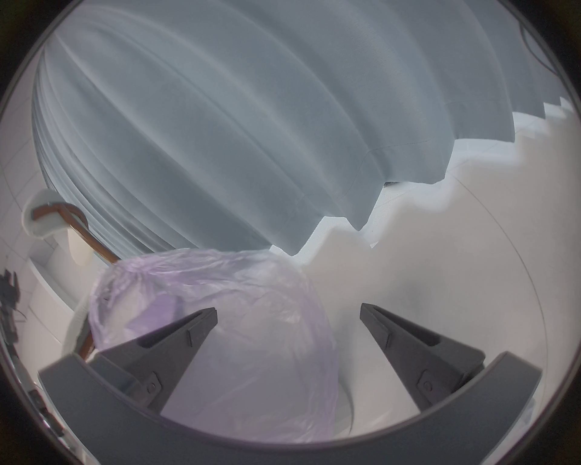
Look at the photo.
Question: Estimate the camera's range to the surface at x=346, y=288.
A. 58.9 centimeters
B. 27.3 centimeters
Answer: B

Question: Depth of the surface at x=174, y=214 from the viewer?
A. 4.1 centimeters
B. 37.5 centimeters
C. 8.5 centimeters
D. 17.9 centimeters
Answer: B

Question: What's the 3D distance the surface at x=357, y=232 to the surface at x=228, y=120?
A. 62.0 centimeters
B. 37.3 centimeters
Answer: B

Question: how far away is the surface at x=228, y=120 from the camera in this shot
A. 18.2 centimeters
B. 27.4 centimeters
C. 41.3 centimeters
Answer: B

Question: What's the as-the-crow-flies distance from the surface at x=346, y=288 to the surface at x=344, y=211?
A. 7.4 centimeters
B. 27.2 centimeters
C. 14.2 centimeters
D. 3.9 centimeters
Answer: C

